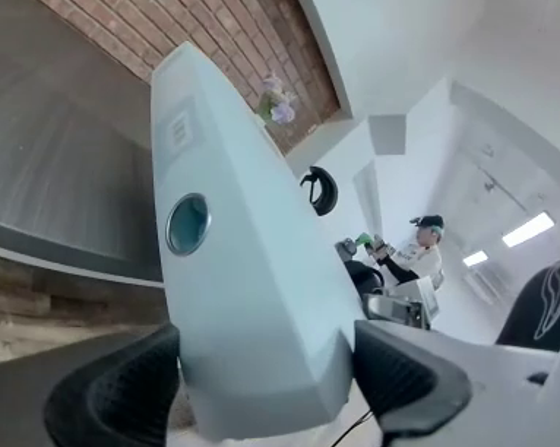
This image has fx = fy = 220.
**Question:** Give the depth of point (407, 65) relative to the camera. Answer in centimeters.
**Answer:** 106.9 cm, roughly.

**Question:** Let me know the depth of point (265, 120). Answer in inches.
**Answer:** 26.6 in.

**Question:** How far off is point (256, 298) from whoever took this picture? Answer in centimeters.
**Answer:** Point (256, 298) sits about 9.4 cm away.

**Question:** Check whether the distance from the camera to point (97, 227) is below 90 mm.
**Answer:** no

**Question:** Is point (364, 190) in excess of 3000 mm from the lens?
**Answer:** no

